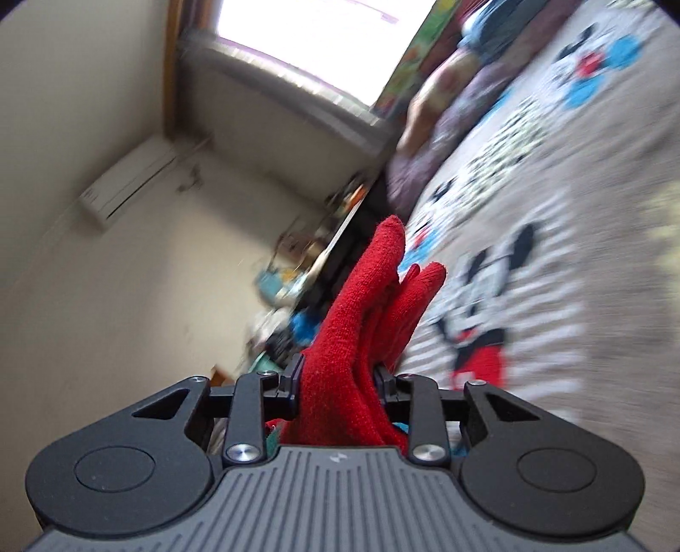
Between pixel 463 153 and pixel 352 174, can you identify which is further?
pixel 352 174

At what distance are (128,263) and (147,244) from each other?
0.18 meters

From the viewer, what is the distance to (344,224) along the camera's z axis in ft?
5.24

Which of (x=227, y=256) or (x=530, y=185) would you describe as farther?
(x=227, y=256)

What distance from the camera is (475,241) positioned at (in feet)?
1.54

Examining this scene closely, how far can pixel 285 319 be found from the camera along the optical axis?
155.6cm

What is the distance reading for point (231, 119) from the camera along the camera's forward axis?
1.96 metres

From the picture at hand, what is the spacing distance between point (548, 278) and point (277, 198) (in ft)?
7.25

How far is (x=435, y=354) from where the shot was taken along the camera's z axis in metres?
0.39

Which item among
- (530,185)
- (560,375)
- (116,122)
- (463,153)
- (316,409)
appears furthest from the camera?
(116,122)

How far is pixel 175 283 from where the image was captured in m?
1.80

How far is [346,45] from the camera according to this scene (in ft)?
4.42

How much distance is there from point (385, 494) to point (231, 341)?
1.86 m

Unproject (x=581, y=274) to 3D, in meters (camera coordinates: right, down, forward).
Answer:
(0.203, -0.011, 0.205)

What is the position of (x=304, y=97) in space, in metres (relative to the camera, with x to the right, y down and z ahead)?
(-0.180, -1.048, 1.526)

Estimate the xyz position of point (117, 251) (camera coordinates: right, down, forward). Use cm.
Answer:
(-144.1, -23.6, 171.9)

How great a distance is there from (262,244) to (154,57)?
1602 millimetres

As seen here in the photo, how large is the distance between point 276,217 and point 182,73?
4.536 feet

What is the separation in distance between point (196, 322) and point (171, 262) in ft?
1.46

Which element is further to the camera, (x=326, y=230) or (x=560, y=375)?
(x=326, y=230)

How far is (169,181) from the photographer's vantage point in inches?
80.92

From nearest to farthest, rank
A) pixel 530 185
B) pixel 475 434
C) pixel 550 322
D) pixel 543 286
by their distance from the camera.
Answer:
pixel 475 434 < pixel 550 322 < pixel 543 286 < pixel 530 185

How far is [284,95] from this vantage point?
1536 mm
